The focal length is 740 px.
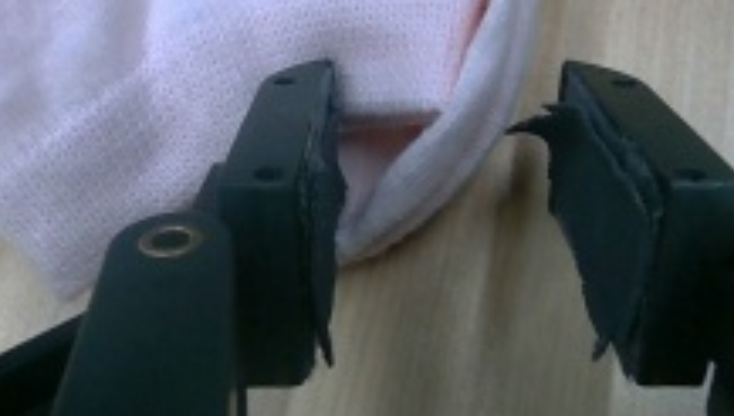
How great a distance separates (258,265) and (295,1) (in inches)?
1.42

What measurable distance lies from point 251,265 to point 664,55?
3.10 inches

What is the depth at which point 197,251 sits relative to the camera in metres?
0.07

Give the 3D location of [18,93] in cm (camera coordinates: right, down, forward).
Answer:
(-3.9, -1.3, 8.3)

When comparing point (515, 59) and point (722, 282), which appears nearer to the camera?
point (722, 282)

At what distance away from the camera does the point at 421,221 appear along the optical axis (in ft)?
0.35

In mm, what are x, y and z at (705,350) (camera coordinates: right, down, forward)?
(34, 14, 74)

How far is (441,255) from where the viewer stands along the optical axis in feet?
0.35

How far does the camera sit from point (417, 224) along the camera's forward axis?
0.349ft

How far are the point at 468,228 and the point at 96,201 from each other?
0.05 metres

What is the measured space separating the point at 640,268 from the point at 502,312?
0.04 m

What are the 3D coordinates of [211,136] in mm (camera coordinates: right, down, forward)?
(-19, -9, 90)

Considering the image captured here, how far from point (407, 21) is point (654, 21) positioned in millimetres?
51

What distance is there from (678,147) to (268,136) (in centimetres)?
4.2

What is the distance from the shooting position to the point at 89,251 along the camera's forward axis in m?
0.09

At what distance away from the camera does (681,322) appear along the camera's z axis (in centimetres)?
7.3

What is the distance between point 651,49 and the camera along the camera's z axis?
11.5 centimetres

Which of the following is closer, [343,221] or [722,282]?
[722,282]

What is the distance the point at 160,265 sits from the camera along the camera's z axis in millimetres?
66

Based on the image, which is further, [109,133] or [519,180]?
[519,180]

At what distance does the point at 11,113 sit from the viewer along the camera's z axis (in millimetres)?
86
